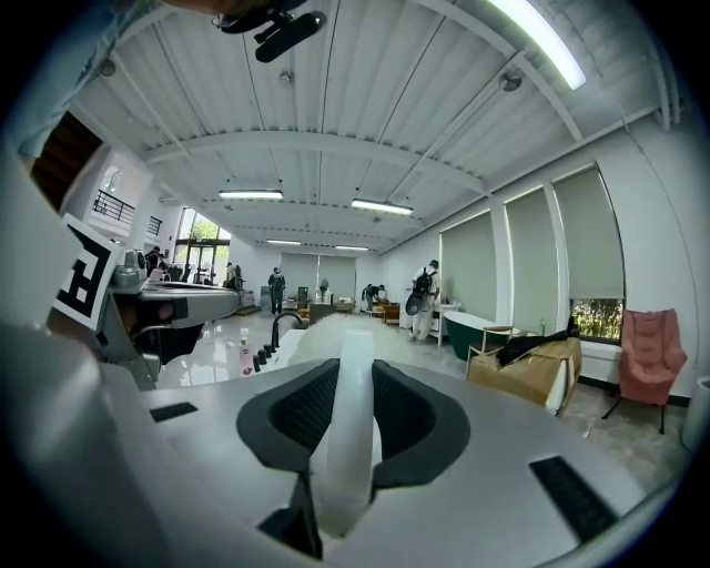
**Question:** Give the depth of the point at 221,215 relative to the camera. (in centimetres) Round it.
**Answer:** About 373 cm.

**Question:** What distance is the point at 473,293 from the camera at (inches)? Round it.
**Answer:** About 105 in.

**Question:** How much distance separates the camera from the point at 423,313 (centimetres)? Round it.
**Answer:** About 300 cm.

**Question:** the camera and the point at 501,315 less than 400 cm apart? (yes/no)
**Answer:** Yes.

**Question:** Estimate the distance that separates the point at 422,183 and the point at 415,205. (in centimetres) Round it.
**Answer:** About 78 cm.

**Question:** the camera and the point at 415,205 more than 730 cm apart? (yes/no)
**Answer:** No.

